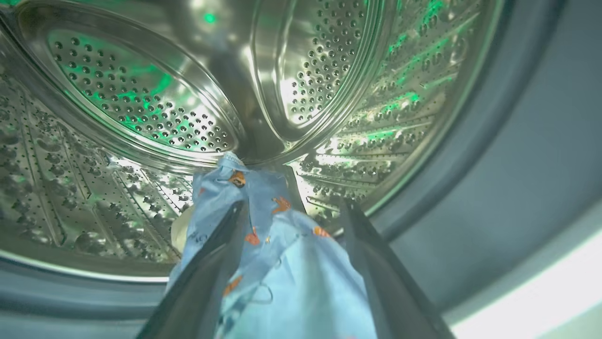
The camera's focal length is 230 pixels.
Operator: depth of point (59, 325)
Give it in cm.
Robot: 11.9
